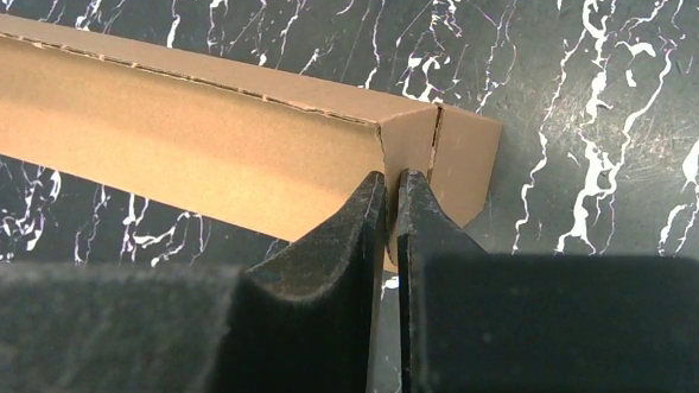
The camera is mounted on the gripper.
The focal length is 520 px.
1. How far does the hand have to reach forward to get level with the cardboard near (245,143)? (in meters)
Roughly 0.038 meters
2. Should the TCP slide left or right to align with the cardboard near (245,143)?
Left
